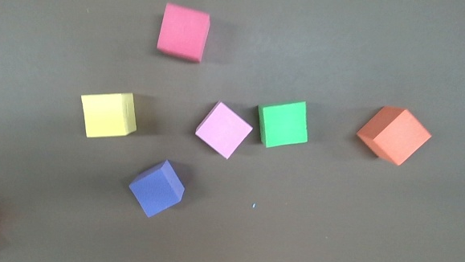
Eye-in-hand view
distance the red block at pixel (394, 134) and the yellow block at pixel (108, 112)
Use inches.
About 16 in.
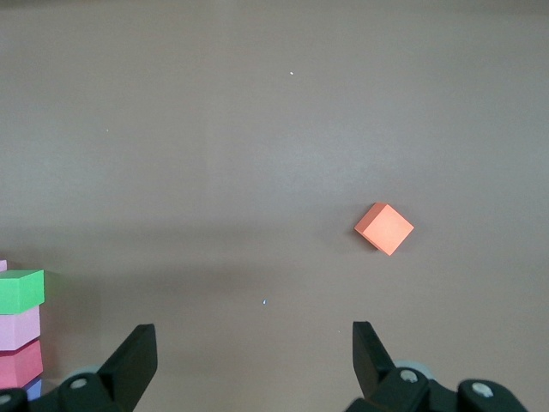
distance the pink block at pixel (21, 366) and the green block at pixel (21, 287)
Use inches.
About 6 in.
